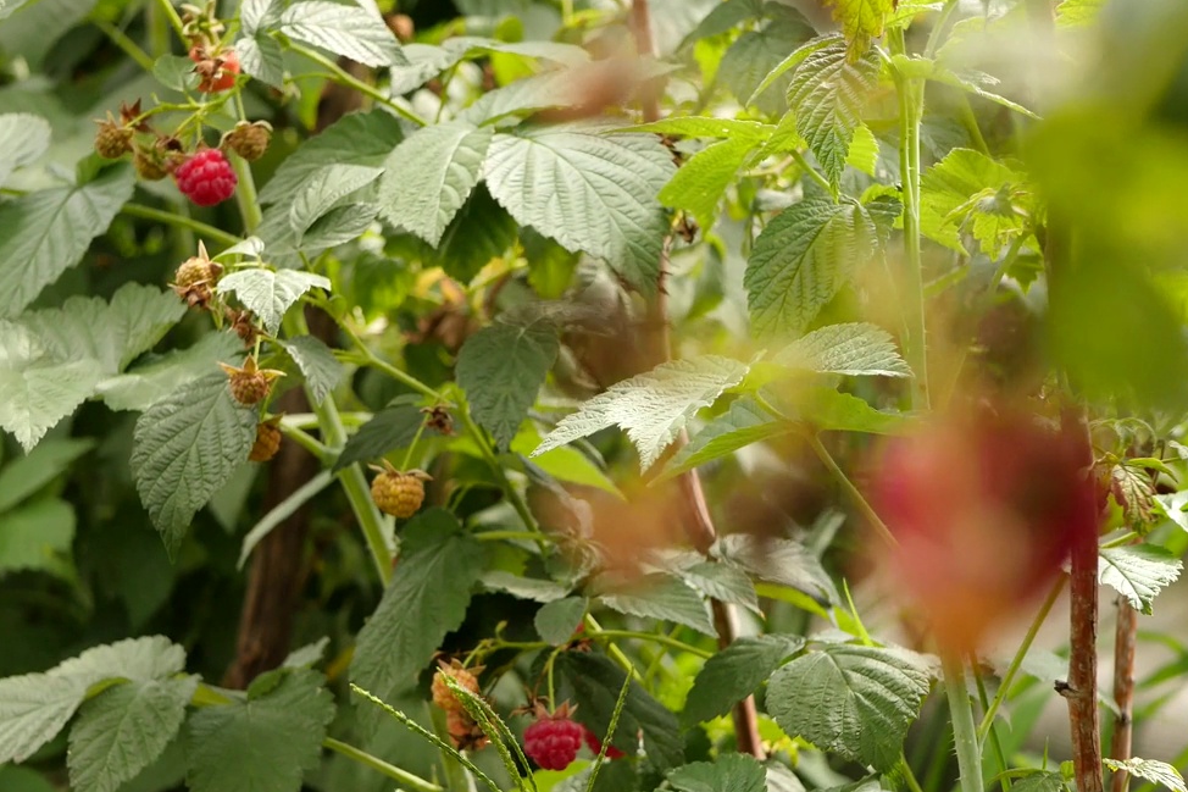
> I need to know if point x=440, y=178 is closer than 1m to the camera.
Yes
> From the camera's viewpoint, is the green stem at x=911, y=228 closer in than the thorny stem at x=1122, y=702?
Yes
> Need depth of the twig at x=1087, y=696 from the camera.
~0.500m
